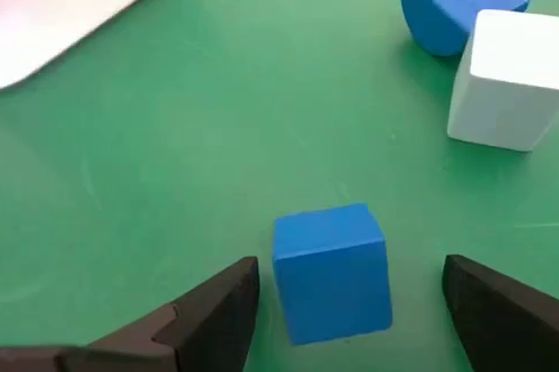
Q1. After a horizontal flip of this frame, like a selfie preview, where would the pale block located at 516,79 appear: left or right?
(1) right
(2) left
A1. 2

Q2. After a horizontal flip of the picture, would the blue cube located at 332,272 sit further to the right or left than the pale block located at 516,79?
(1) right
(2) left
A2. 1

